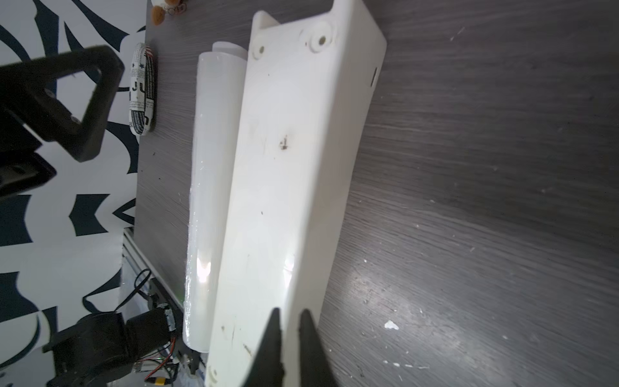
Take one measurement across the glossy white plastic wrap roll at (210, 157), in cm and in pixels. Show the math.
Actual size: about 30.8 cm
Edge pixels: (188, 345), (224, 42)
Size in the image = sqrt((224 - 188)^2 + (345 - 42)^2) = 305 px
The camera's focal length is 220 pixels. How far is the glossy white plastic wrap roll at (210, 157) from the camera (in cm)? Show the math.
Depth = focal length * actual size / size in the image = 220 * 30.8 / 305 = 22.2 cm
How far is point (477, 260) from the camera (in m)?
0.141
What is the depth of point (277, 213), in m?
0.153
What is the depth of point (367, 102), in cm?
17.2
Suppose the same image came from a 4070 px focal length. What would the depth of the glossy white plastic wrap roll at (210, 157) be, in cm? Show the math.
Depth = focal length * actual size / size in the image = 4070 * 30.8 / 305 = 411.0 cm
